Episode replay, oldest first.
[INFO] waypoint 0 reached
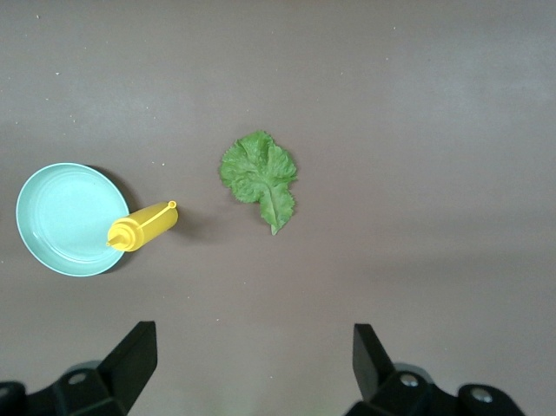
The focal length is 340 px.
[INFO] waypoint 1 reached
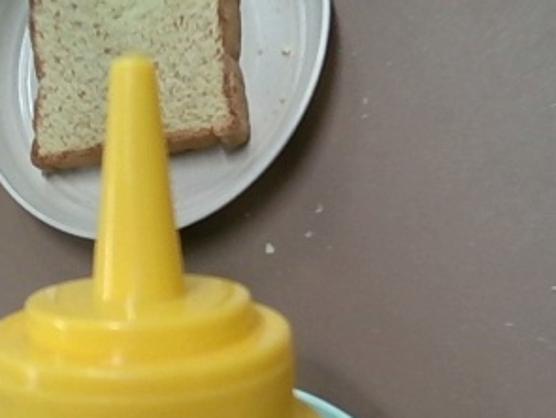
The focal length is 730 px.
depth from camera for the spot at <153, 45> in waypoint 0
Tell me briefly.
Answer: Approximately 0.532 m.
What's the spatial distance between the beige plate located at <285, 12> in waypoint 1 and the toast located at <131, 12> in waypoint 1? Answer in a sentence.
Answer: That's roughly 0.077 m.
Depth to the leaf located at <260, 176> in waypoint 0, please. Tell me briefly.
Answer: Looks like 0.549 m.
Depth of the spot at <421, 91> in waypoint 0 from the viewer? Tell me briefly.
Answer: Estimated at 0.528 m.
